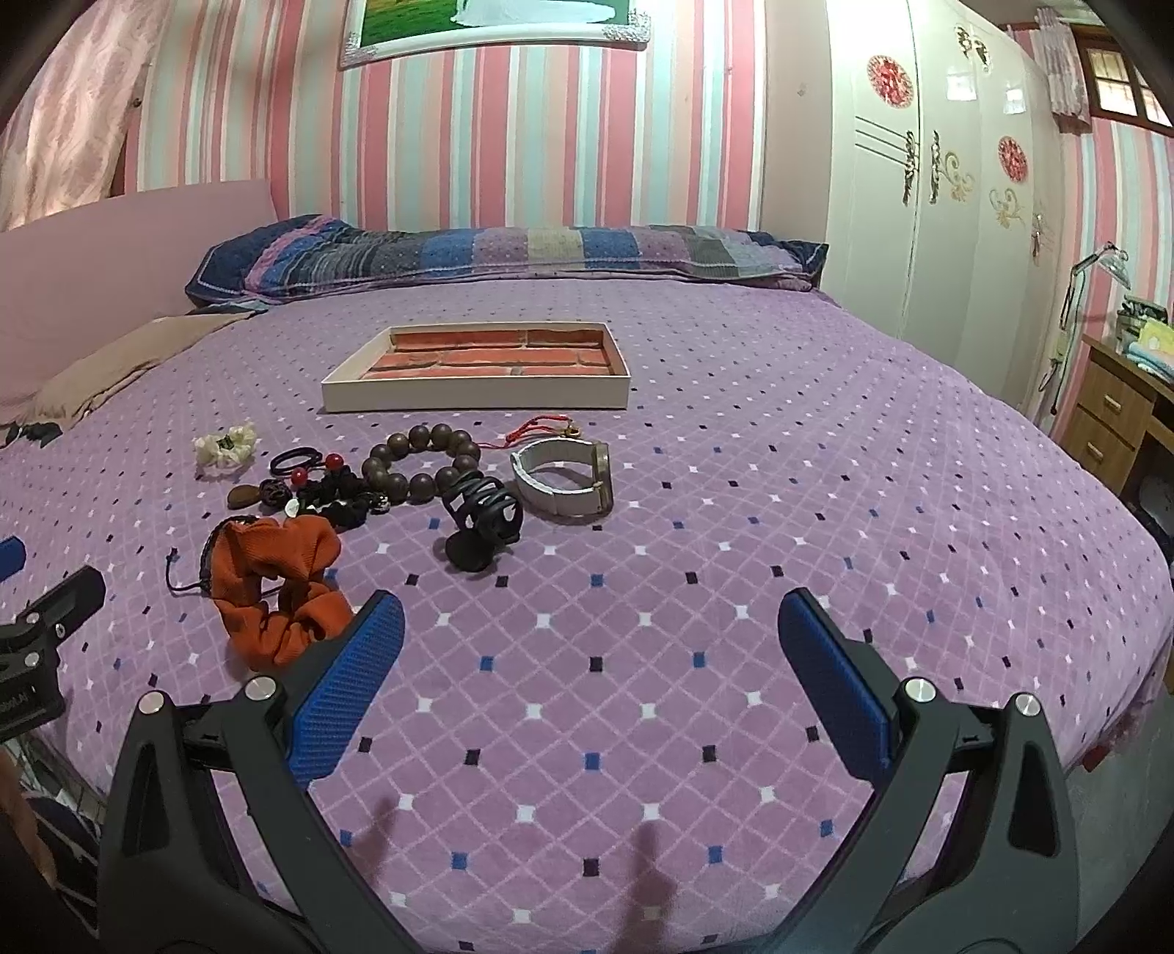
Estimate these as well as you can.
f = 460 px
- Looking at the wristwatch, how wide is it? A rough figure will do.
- approx. 6 cm
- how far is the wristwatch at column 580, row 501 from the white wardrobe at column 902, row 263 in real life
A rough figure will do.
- approx. 167 cm
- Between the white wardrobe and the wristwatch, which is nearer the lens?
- the wristwatch
